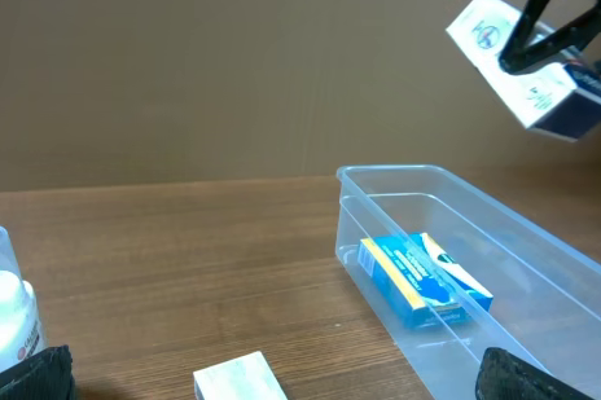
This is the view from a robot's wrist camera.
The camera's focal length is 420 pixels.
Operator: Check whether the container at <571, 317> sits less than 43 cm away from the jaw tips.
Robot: Yes.
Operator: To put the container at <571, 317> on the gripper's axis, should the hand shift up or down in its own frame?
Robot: Down.
